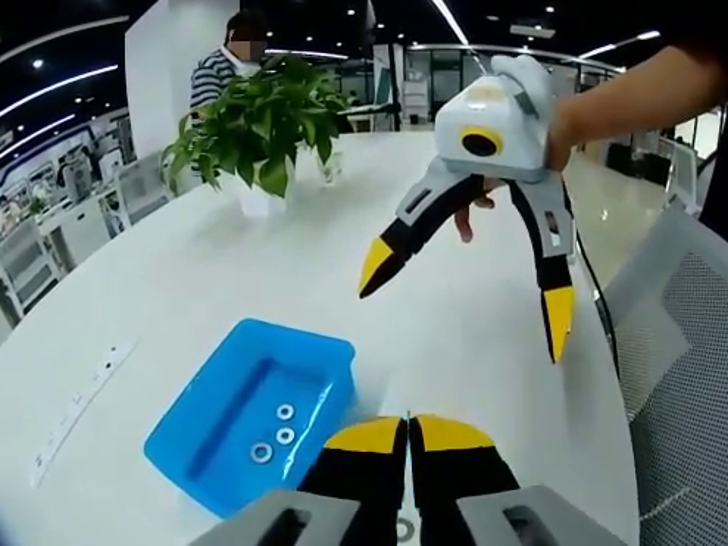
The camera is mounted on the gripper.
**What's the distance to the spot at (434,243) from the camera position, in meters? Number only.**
0.480

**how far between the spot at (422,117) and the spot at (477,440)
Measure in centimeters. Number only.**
666.7

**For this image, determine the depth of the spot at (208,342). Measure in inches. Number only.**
13.4

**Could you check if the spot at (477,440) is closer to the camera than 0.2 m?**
Yep.

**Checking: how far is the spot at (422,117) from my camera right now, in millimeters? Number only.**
5780

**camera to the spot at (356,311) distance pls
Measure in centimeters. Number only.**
36.2

